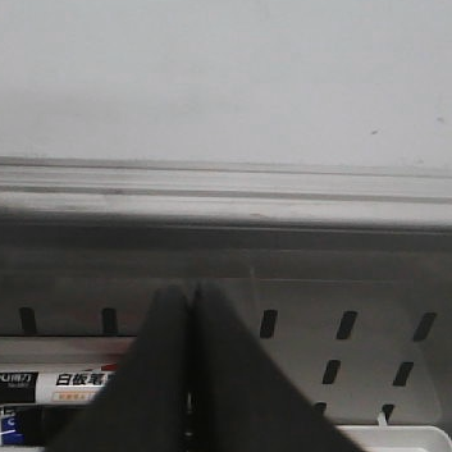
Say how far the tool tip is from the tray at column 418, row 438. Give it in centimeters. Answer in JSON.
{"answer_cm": 30.9}
